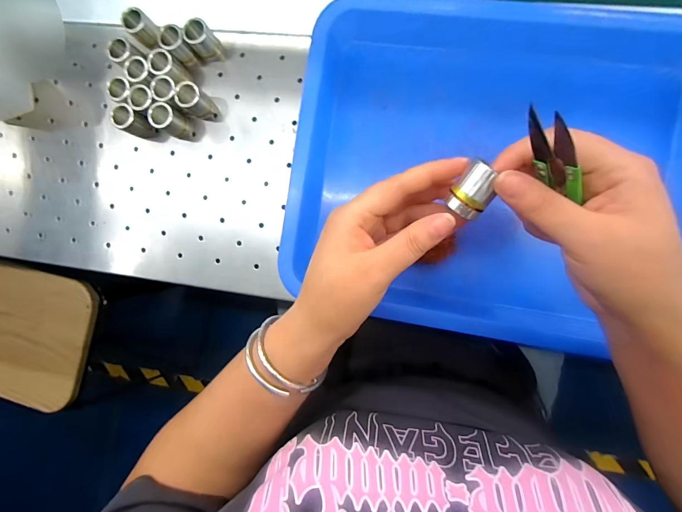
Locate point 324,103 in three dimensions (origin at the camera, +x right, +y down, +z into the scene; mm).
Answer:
(-14, -129, 290)

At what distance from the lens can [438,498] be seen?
0.629 ft

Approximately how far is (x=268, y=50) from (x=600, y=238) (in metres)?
0.311

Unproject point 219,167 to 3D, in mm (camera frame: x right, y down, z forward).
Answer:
(-117, -85, 331)

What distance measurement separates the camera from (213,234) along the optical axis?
13.13 inches

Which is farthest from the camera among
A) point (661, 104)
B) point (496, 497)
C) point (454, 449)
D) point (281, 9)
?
point (281, 9)

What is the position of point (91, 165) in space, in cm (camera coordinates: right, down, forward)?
(-25.1, -9.1, 34.6)

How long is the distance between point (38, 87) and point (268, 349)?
0.370 m

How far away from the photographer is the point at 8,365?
0.726m

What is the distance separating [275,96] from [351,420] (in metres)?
0.287

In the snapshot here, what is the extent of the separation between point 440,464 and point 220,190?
0.943 ft

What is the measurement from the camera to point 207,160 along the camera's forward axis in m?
0.332

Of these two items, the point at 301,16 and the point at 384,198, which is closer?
the point at 384,198

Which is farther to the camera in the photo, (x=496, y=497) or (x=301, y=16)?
(x=301, y=16)

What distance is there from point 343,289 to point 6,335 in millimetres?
867

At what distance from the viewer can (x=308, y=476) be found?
205 millimetres

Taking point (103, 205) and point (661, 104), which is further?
point (103, 205)

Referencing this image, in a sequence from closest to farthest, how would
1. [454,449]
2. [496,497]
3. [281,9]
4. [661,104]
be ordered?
1. [496,497]
2. [454,449]
3. [661,104]
4. [281,9]

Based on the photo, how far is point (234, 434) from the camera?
26.1 centimetres

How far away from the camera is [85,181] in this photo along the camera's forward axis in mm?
348

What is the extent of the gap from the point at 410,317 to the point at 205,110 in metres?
0.266

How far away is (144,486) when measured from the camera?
0.256 meters

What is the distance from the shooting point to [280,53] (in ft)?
1.059
